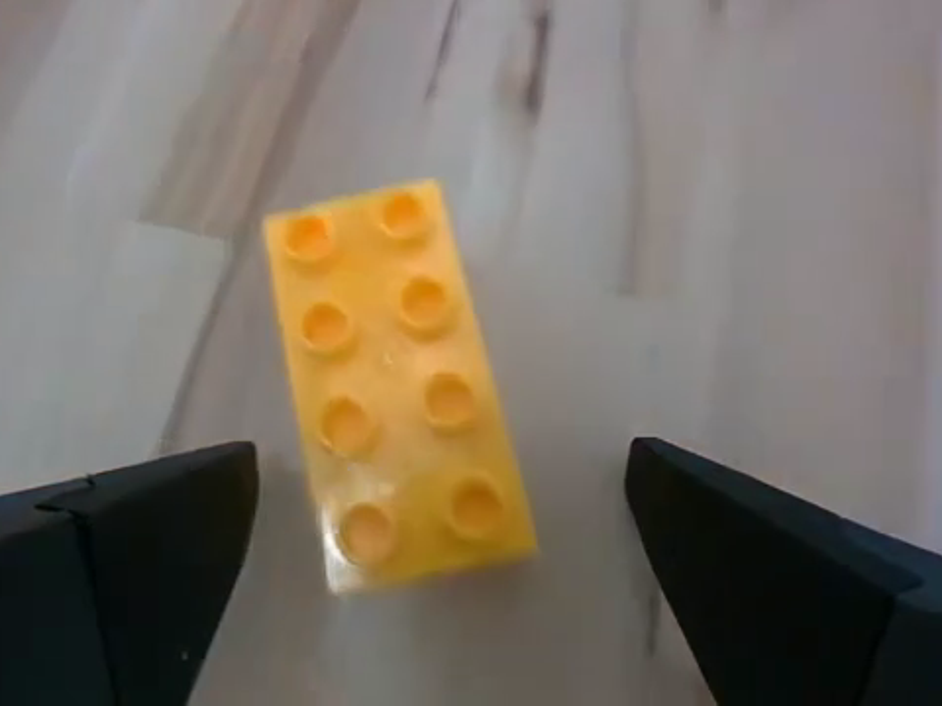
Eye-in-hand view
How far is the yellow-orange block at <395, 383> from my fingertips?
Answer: 21 mm
